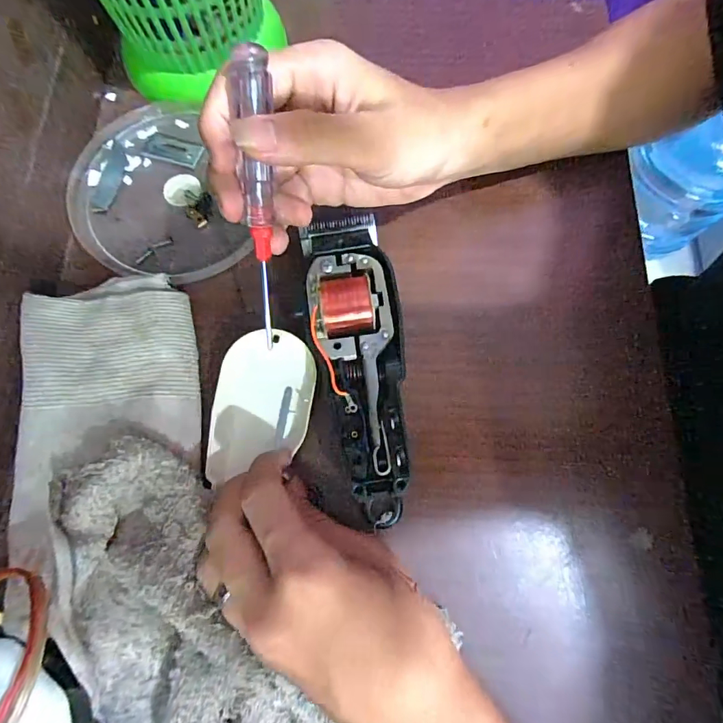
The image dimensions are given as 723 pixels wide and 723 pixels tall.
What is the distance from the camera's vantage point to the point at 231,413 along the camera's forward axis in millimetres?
246

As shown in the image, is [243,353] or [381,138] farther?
[243,353]

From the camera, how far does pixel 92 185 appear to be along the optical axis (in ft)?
0.965

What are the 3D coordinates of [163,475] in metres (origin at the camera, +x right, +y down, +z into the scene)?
(-0.097, 0.056, 0.214)

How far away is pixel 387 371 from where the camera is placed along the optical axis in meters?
0.235

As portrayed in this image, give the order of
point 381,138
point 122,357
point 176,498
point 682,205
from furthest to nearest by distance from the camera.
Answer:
point 682,205 → point 122,357 → point 176,498 → point 381,138

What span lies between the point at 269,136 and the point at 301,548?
16.2 cm

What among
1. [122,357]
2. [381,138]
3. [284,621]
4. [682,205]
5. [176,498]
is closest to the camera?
[284,621]

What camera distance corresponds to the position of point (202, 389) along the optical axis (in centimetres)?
25.5

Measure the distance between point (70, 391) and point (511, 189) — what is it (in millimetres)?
298

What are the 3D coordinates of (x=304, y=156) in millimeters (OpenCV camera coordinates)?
(-24, -84, 179)

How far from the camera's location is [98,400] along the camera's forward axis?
237 millimetres

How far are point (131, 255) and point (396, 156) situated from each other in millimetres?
188

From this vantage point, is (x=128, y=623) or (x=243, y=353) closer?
(x=128, y=623)

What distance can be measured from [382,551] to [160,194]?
10.45 inches

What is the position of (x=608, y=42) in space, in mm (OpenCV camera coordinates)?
(139, -180, 245)

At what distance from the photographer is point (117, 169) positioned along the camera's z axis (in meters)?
0.297

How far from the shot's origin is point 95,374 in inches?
9.46

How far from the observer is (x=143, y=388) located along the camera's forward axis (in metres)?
0.239

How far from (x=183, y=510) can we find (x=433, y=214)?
0.229 metres

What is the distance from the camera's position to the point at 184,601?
186 millimetres

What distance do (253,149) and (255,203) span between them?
0.028 m
